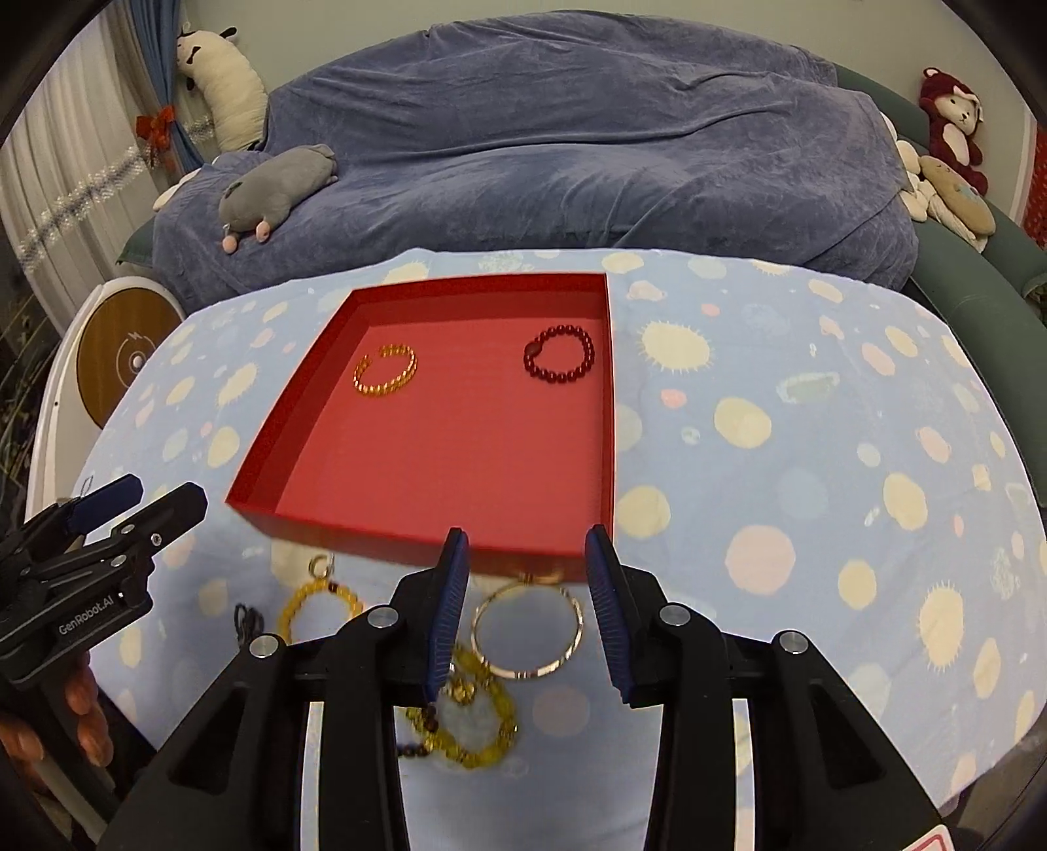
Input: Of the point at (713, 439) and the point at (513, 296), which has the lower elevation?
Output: the point at (713, 439)
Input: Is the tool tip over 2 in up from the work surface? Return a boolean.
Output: true
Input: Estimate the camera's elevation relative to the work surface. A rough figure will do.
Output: 9 in
